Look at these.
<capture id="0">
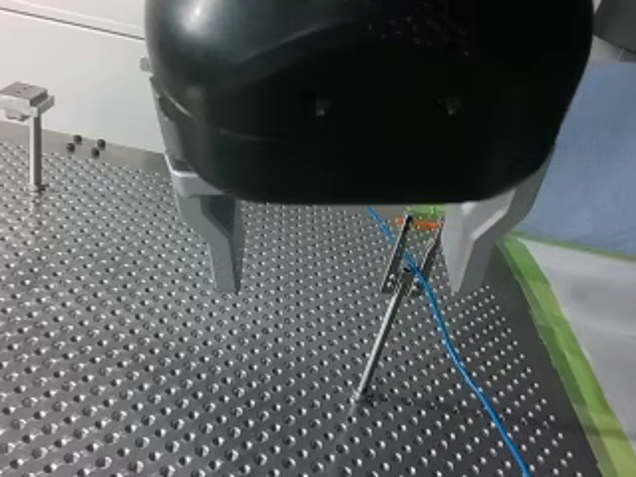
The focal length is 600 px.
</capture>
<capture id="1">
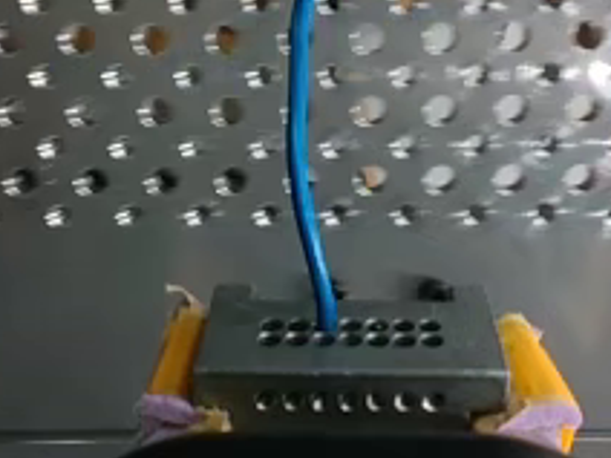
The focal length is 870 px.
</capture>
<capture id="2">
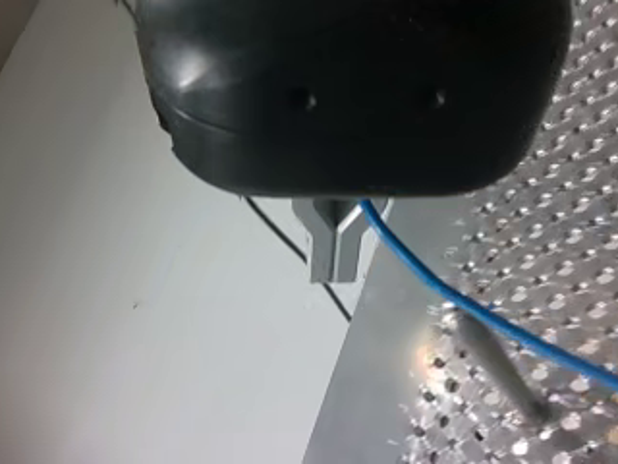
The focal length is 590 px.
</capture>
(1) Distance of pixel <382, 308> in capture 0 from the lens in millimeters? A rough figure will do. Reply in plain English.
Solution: 605mm, roughly.
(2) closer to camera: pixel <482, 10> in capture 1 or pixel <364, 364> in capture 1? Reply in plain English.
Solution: Pixel <364, 364> in capture 1 is closer to the camera.
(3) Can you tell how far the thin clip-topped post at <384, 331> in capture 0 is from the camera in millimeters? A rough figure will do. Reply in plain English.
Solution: Depth: 453mm.
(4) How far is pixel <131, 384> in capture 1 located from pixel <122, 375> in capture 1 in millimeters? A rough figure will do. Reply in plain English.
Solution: About 4mm apart.
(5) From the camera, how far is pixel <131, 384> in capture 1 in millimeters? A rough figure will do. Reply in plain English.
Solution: Roughly 267mm from the viewpoint.
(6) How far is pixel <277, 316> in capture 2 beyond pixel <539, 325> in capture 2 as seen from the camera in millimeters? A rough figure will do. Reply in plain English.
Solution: Roughly 877mm.
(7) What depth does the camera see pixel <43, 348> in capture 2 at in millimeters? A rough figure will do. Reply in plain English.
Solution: Maybe 1456mm.
